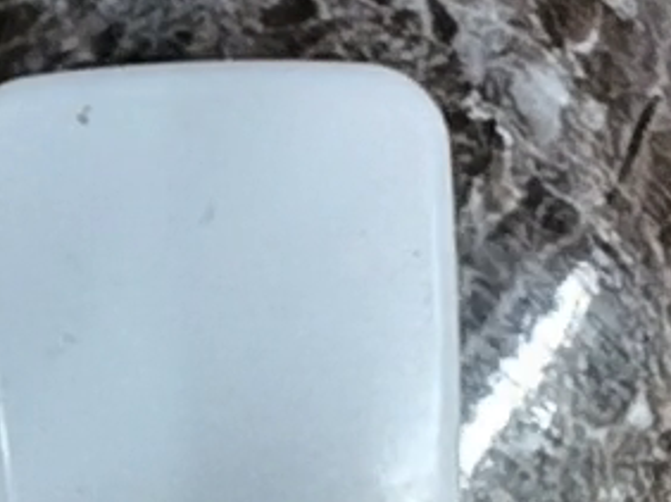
<question>Work out how far the spot at 496,379 is from the camera's viewpoint.</question>
<answer>approx. 11.5 centimetres</answer>
<question>Depth reading at the spot at 503,424?</question>
<answer>approx. 11.5 centimetres</answer>
<question>distance camera the spot at 46,258</question>
<answer>approx. 7.5 centimetres</answer>
<question>Please tell me the depth of the spot at 74,391 as seen from the camera.</question>
<answer>approx. 7.6 centimetres</answer>
<question>Range to the spot at 217,177?</question>
<answer>approx. 8.0 centimetres</answer>
<question>What's the depth of the spot at 5,427 in this frame?</question>
<answer>approx. 7.5 centimetres</answer>
